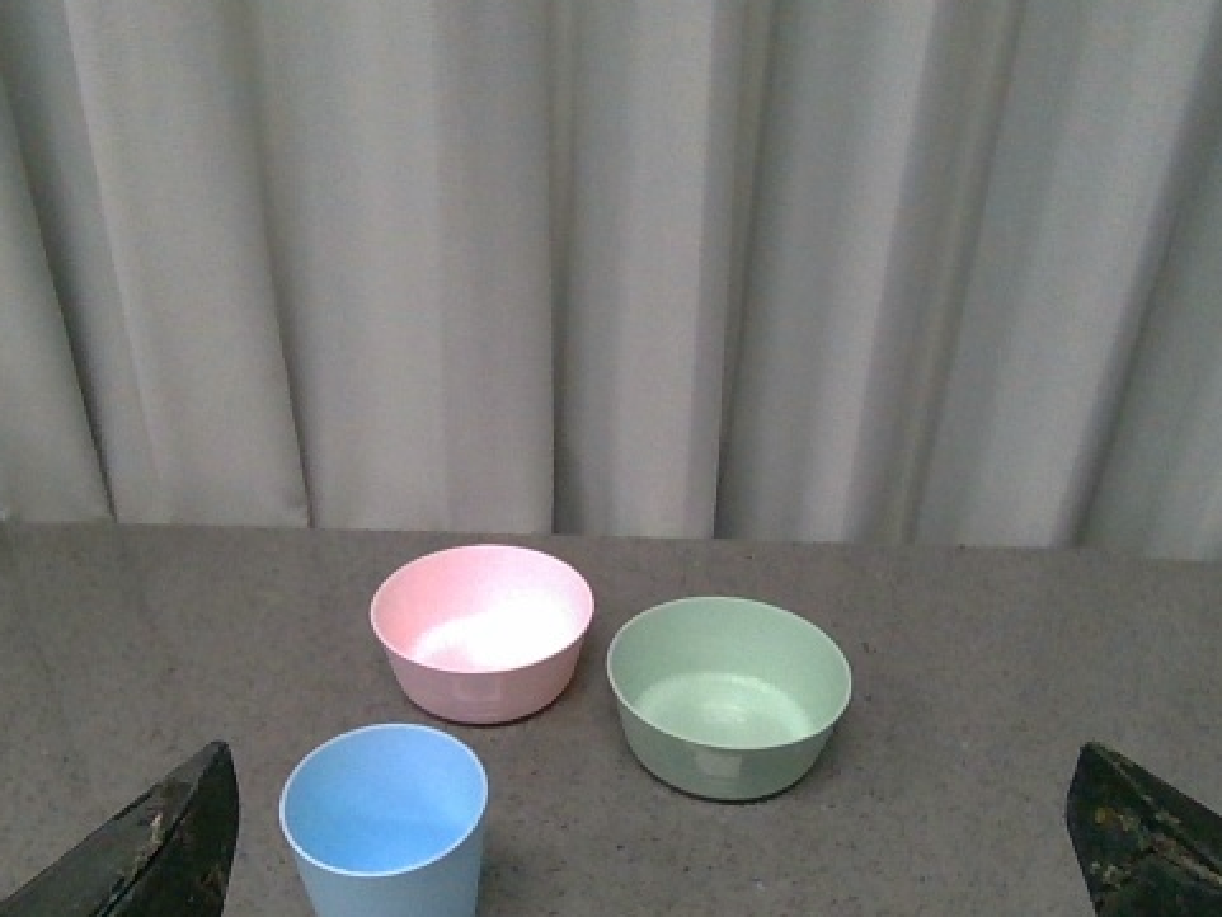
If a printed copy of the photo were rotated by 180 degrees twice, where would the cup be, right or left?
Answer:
left
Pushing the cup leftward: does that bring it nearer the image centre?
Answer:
no
